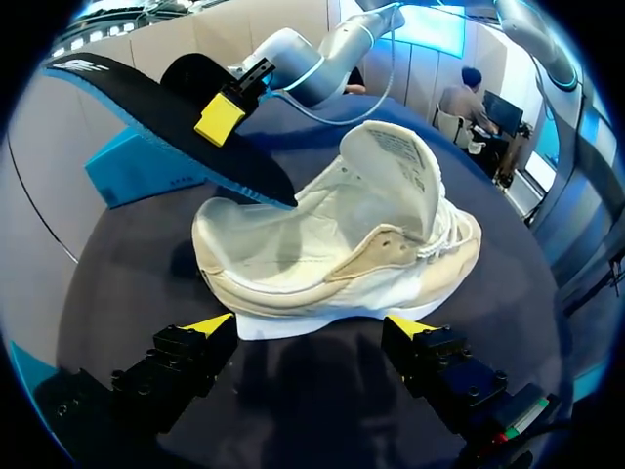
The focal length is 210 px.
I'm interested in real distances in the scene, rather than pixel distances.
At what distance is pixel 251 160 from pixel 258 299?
8.9 cm

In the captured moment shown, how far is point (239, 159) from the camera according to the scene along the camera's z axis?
0.113 meters

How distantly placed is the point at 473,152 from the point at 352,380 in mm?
2162

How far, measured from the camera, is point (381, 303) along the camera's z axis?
5.77 inches

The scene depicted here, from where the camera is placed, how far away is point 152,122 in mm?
61

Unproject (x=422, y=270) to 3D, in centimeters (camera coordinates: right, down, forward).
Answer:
(9.1, 2.5, 15.0)

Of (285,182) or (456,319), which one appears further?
(456,319)

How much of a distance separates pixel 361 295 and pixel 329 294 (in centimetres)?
2.5

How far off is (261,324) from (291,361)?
0.143 feet

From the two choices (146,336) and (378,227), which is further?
(146,336)

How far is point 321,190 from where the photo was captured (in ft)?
0.531

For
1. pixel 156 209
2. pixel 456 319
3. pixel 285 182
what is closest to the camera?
pixel 285 182

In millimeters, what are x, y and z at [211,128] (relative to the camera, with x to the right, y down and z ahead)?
(-58, -65, 99)

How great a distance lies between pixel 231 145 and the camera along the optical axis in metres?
0.118

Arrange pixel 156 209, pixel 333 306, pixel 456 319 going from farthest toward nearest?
1. pixel 156 209
2. pixel 456 319
3. pixel 333 306

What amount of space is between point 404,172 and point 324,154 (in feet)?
0.969

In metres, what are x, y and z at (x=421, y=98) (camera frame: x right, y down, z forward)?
(1.156, -1.472, 1.546)

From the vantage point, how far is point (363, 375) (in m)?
0.150

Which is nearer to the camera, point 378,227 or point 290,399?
point 378,227

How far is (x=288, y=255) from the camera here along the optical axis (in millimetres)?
185

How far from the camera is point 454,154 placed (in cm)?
40.3

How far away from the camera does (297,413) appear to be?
12.9cm

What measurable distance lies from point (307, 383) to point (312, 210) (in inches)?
5.94
